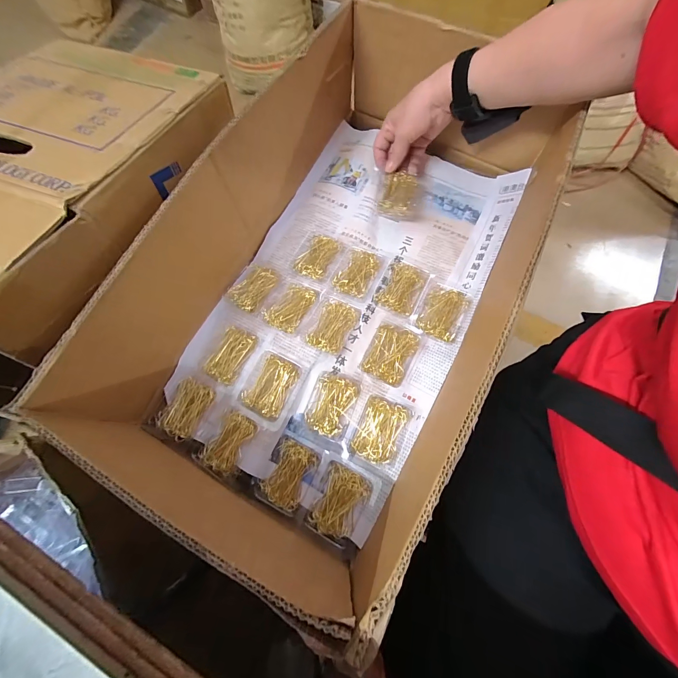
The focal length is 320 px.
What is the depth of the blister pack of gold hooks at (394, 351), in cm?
41.2
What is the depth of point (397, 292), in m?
0.442
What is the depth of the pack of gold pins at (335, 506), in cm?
36.7
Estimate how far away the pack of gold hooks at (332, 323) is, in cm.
42.5
